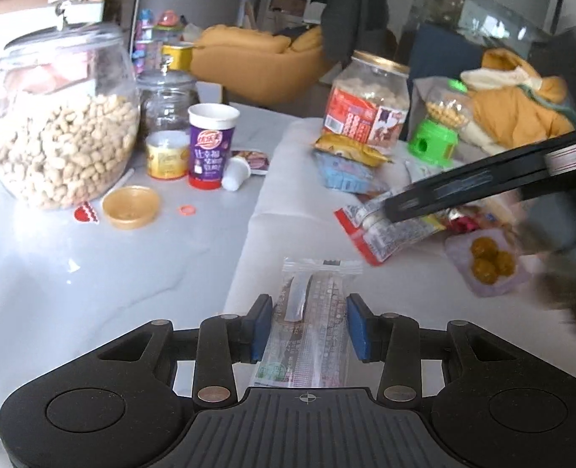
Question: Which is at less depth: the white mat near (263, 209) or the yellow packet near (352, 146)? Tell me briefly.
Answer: It looks like the white mat is nearer.

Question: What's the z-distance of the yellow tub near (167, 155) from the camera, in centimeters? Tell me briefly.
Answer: 47 centimeters, roughly.

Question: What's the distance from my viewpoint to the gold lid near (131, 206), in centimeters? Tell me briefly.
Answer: I'd estimate 41 centimeters.

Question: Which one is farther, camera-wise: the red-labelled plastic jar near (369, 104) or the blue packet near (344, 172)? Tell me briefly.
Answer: That would be the red-labelled plastic jar.

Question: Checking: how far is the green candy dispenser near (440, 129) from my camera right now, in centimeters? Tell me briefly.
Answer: Roughly 45 centimeters from the viewpoint.

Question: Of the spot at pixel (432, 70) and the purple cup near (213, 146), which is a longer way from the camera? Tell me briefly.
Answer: The spot at pixel (432, 70), it's more distant.

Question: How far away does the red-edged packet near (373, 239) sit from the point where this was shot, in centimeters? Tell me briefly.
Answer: 25 centimeters.

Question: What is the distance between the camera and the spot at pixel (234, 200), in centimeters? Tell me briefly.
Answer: Looks like 49 centimeters.

